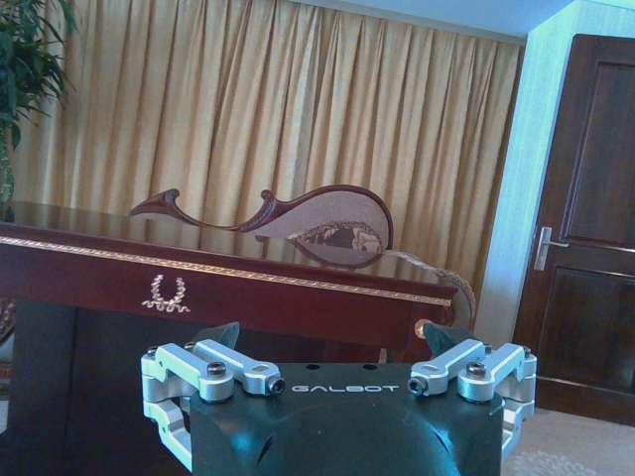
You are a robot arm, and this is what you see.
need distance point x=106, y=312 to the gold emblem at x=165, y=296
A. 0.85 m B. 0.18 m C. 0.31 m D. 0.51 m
D. 0.51 m
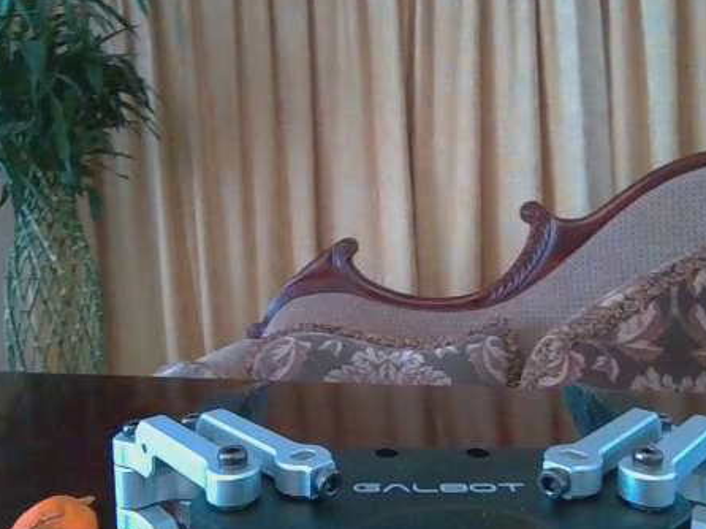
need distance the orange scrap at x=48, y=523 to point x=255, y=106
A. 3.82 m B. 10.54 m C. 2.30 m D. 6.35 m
C. 2.30 m
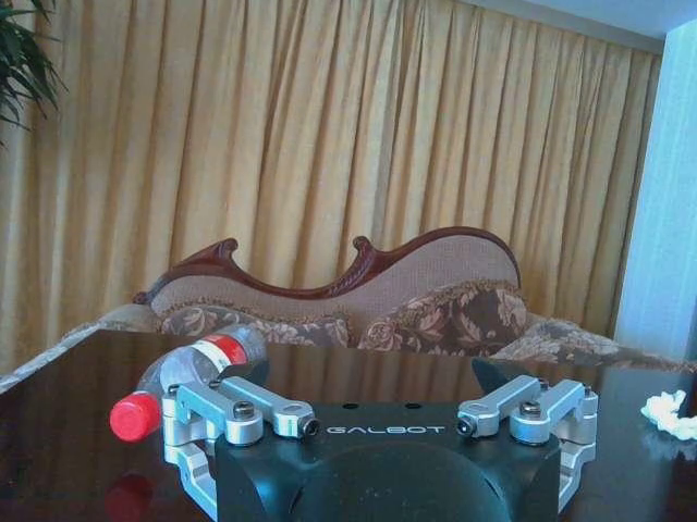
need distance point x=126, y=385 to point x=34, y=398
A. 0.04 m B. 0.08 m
B. 0.08 m
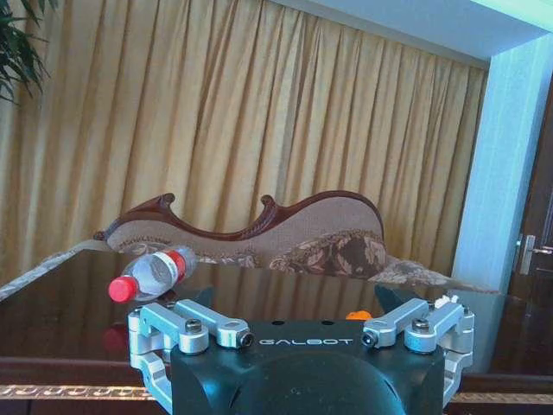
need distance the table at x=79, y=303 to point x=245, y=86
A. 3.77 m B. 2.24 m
B. 2.24 m
